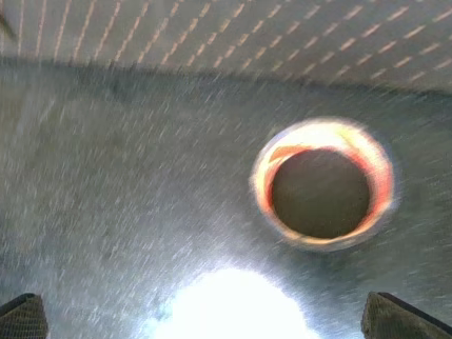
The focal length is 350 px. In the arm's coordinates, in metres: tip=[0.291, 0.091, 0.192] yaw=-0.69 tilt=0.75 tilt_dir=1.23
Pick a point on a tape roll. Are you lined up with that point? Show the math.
Tape roll: pixel (325, 241)
Spot straight below the gripper: (276, 278)
Gap right in the picture ≈ 0.037 m
Gap up in the picture ≈ 0.028 m
Picture right, in the arm's axes = (cos(yaw), sin(yaw)) = (cos(-0.69), sin(-0.69)) = (0.771, -0.637)
Picture up, in the arm's axes = (-sin(yaw), cos(yaw)) = (0.637, 0.771)
Move = gap right × picture right + gap up × picture up = 0.037 × (0.771, -0.637) + 0.028 × (0.637, 0.771) = (0.046, -0.002) m
New position = tip + move = (0.291, 0.091) + (0.046, -0.002) = (0.337, 0.089) m
Length of the move = √(0.046² + (-0.002)²) = 0.046 m
Lined up (within 0.02 m)? 0.046 ≥ 0.02, so no
